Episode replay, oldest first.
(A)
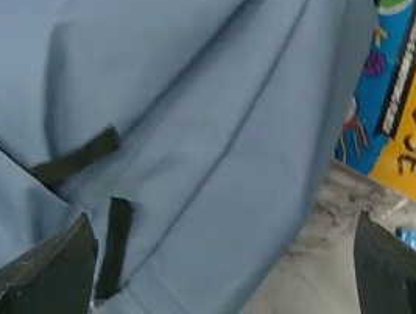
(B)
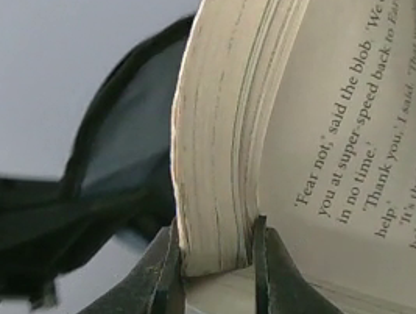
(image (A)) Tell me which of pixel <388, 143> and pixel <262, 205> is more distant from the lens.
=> pixel <388, 143>
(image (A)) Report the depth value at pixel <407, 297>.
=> 0.097 m
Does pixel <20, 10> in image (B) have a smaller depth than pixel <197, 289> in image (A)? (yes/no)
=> no
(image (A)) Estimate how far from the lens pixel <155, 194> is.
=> 0.292 m
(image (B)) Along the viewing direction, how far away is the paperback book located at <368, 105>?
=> 0.157 m
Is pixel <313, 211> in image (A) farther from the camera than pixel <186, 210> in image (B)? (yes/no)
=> yes
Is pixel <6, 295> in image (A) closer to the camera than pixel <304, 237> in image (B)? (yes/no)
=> yes
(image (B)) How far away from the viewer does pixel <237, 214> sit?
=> 0.139 m
